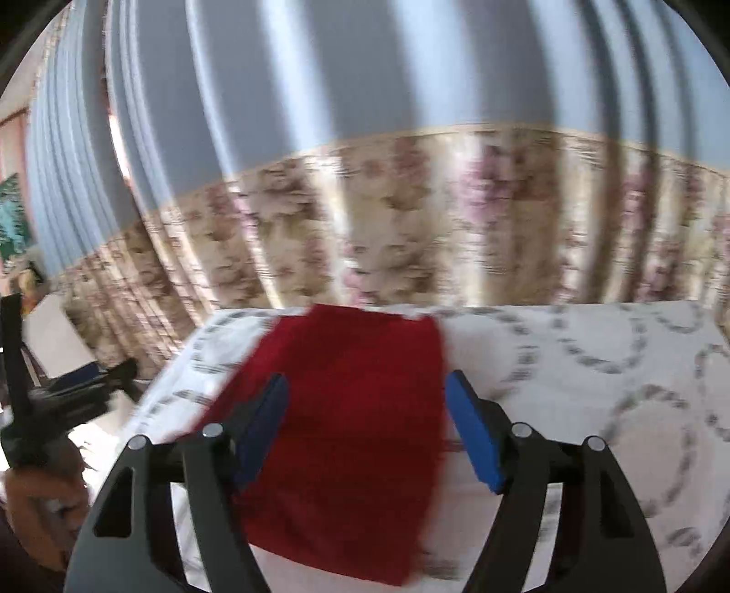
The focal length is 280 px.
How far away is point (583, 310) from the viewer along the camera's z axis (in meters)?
0.323

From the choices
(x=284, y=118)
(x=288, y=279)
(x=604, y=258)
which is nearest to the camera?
(x=604, y=258)

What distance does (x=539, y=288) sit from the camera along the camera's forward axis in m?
0.563

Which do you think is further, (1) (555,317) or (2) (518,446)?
(1) (555,317)

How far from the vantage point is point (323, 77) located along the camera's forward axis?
1.111ft

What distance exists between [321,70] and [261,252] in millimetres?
410

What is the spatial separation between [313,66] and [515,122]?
1.148 feet

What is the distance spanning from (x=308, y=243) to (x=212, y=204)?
27.6cm

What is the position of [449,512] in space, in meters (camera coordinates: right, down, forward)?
(0.072, 0.180, 0.181)

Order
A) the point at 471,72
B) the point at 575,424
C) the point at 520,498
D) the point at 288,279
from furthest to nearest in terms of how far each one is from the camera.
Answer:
the point at 288,279
the point at 471,72
the point at 575,424
the point at 520,498

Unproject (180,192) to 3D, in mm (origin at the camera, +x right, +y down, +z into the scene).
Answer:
(-441, -255, 529)

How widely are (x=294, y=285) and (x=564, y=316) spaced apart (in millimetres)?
577

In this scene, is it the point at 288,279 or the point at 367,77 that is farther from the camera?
the point at 288,279

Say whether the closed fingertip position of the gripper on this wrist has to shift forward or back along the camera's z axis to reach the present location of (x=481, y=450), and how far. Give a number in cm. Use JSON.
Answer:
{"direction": "back", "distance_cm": 5.5}

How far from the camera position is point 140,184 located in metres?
0.541

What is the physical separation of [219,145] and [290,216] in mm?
236

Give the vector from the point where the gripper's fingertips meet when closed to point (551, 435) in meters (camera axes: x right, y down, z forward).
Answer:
(0.182, 0.098, 0.079)

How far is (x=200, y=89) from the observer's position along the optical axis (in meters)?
0.402

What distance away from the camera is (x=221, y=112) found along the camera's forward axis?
426 mm

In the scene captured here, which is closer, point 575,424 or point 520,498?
point 520,498

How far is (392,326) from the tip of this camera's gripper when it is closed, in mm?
181

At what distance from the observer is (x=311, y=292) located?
27.81 inches

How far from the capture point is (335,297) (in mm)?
730

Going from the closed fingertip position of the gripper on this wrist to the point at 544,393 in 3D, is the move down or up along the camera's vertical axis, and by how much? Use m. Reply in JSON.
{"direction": "down", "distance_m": 0.066}

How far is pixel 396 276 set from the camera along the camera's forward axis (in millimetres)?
570

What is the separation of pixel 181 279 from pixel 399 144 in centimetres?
71.0

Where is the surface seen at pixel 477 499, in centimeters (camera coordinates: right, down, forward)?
(9.6, 17.2, 18.3)
